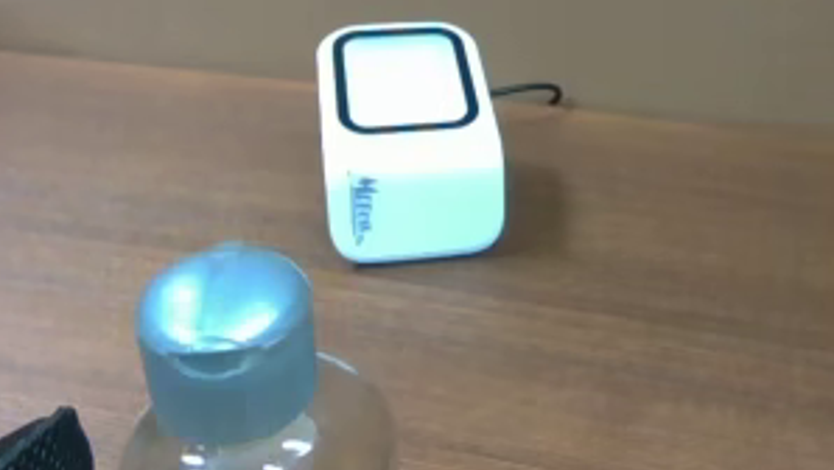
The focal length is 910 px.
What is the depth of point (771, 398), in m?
0.382
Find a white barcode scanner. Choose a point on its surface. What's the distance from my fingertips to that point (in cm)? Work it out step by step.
Where the fingertips would meet: at (526, 465), depth ~ 9.5 cm
White barcode scanner: at (410, 132), depth ~ 46.5 cm
Forward = object depth - fingertip depth = 46.5 - 9.5 = 37.0 cm
Right of the fingertips ~ -6.0 cm
Down from the fingertips ~ -3.4 cm
Total distance = sqrt(forward**2 + right**2 + down**2) = sqrt(37.0**2 + (-6.0)**2 + (-3.4)**2) = 37.6 cm
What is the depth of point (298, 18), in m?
0.674
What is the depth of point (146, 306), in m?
0.163
